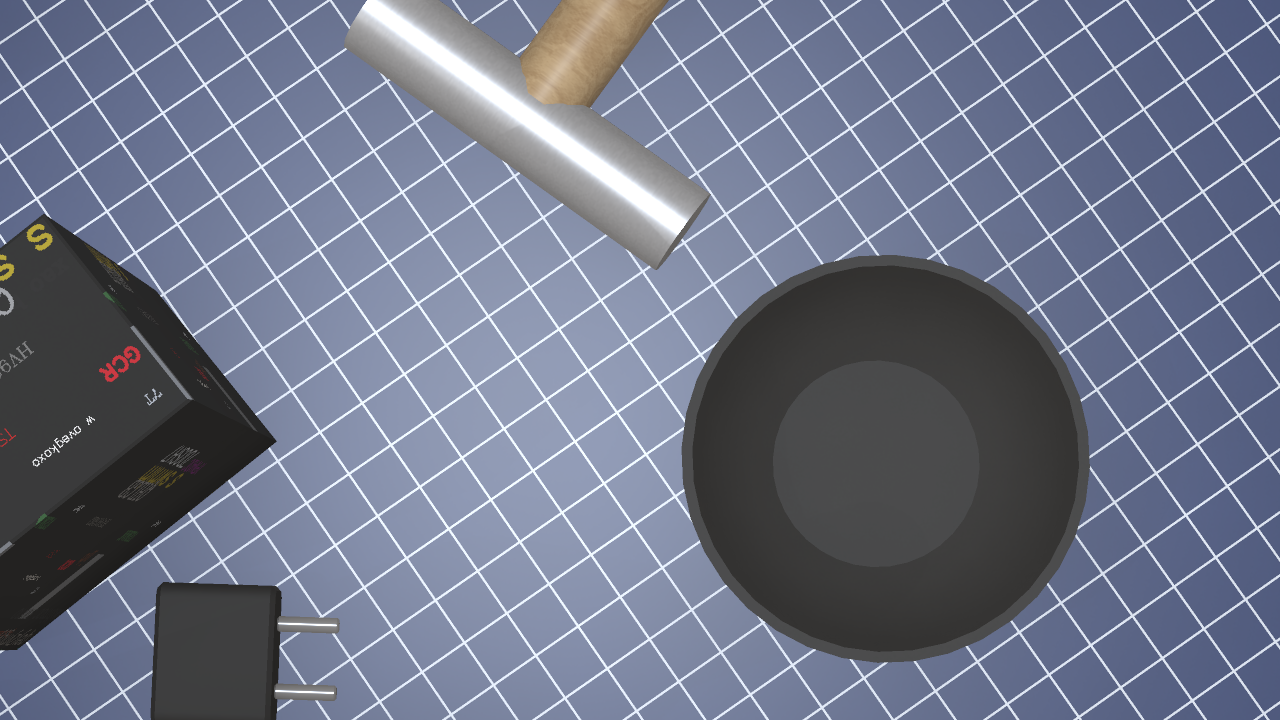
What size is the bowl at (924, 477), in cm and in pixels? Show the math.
Real size ≈ 11.2 cm
Edges: (703, 367), (1067, 549)
Apparent size = √((1067 - 703)² + (549 - 367)²) = 407 px
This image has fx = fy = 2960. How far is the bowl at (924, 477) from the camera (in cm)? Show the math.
Distance from the camera = focal length · real size / apparent size = 2960 · 11.2 / 407 = 81.5 cm
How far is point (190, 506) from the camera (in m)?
0.841
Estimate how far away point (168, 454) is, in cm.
73.2
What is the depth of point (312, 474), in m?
0.850
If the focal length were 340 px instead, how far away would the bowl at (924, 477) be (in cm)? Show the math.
Distance from the camera = focal length · real size / apparent size = 340 · 11.2 / 407 = 9.4 cm
